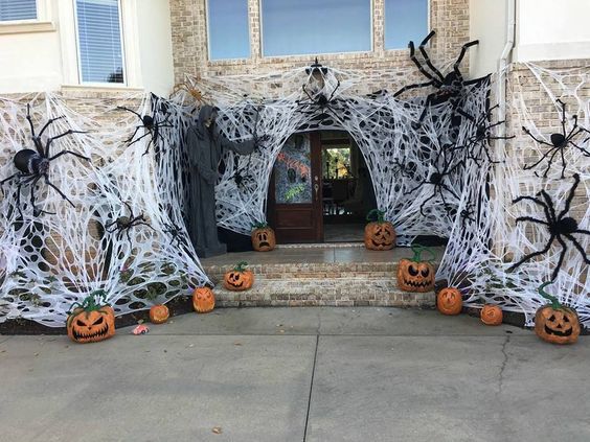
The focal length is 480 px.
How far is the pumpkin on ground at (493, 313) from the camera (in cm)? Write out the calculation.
Edge pixels: (479, 314), (503, 314)
Actual size: about 25.5 cm
Size in the image = 503 - 479 = 24 px
Depth = focal length * actual size / size in the image = 480 * 25.5 / 24 = 510.0 cm
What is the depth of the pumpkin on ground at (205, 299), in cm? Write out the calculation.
Edge pixels: (203, 286), (203, 313)
Actual size: about 33.1 cm
Size in the image = 313 - 286 = 27 px
Depth = focal length * actual size / size in the image = 480 * 33.1 / 27 = 588.4 cm
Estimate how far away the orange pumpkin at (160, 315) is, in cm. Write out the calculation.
Edge pixels: (149, 314), (169, 314)
Actual size: about 24.2 cm
Size in the image = 169 - 149 = 20 px
Depth = focal length * actual size / size in the image = 480 * 24.2 / 20 = 580.8 cm
